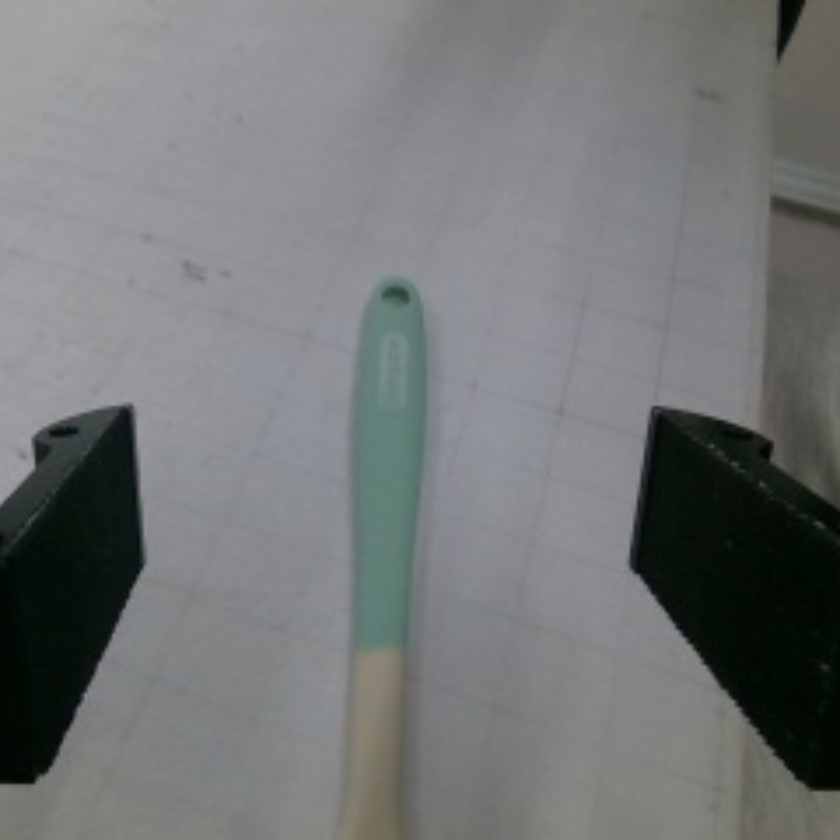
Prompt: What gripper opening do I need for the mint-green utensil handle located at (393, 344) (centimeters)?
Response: I'd say 1.7 cm.

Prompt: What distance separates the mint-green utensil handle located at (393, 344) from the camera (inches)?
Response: The camera is 8.1 in from the mint-green utensil handle located at (393, 344).

